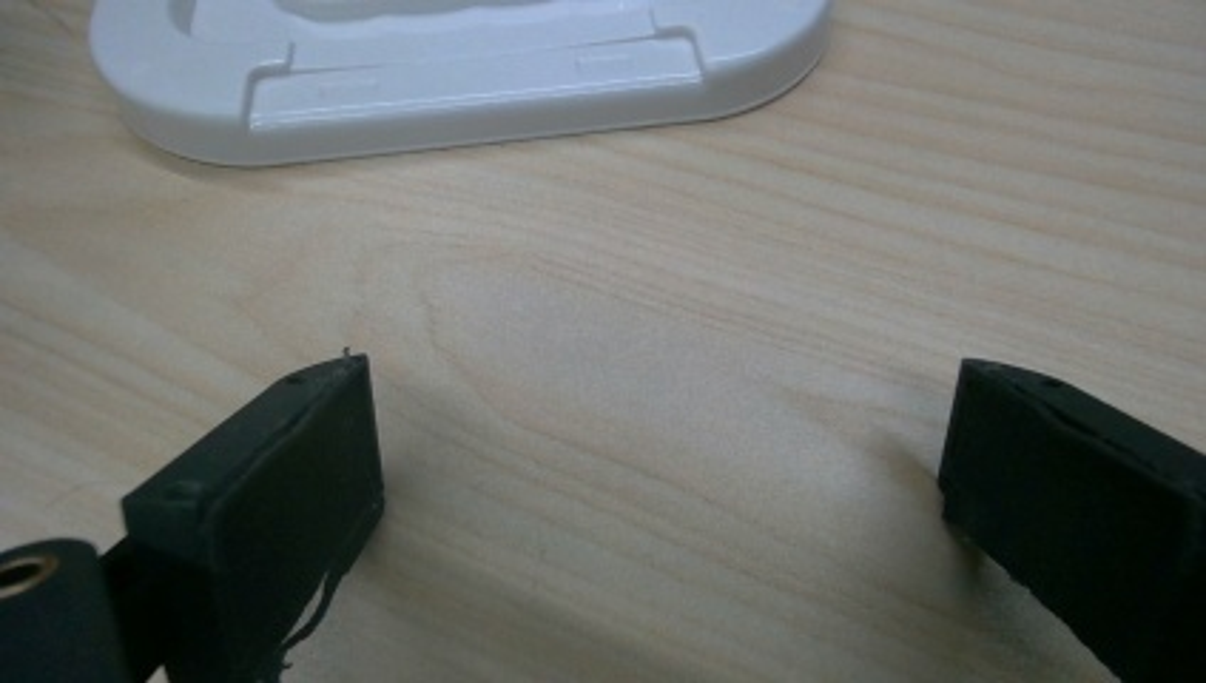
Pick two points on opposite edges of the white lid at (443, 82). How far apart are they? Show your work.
Physical span: about 14.4 cm
Endpoints: (109, 82), (797, 82)
Span in pixels = 797 - 109 = 688 px
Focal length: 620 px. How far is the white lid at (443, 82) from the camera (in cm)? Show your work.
Distance from the camera = focal length * physical span / span in pixels = 620 * 14.4 / 688 = 13.0 cm
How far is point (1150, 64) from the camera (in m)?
0.143
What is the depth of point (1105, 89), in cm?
14.0
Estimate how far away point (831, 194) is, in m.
0.126
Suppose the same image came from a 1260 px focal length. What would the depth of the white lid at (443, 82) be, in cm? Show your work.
Distance from the camera = focal length * physical span / span in pixels = 1260 * 14.4 / 688 = 26.4 cm
